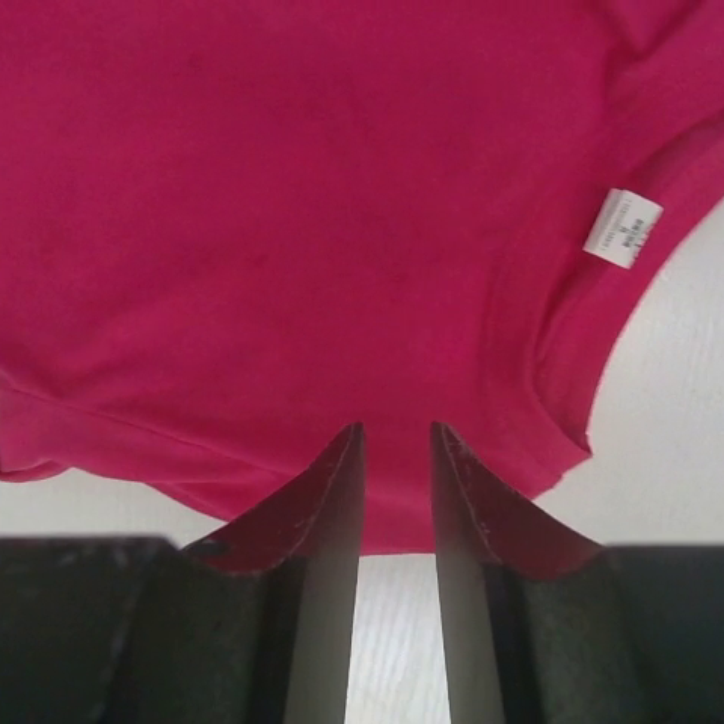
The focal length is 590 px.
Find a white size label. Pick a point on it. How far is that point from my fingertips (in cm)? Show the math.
Where the fingertips would meet: at (396, 439), depth ≈ 14.9 cm
White size label: at (623, 228), depth ≈ 21.2 cm
Forward = object depth - fingertip depth = 21.2 - 14.9 = 6.3 cm
Right of the fingertips ≈ 8.2 cm
Down from the fingertips ≈ -6.9 cm
Straight-line distance = √(forward² + right² + down²) = √(6.3² + 8.2² + (-6.9)²) = 12.4 cm
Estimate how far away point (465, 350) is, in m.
0.254
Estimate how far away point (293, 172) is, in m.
0.238
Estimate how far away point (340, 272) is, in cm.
24.7
